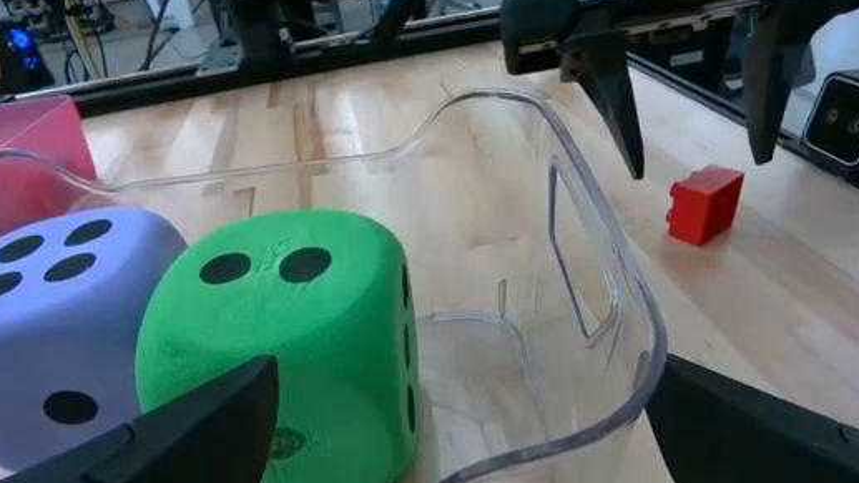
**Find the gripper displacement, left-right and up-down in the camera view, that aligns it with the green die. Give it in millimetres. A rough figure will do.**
Left: 48 mm, then up: 1 mm

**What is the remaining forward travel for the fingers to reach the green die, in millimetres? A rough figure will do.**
51 mm

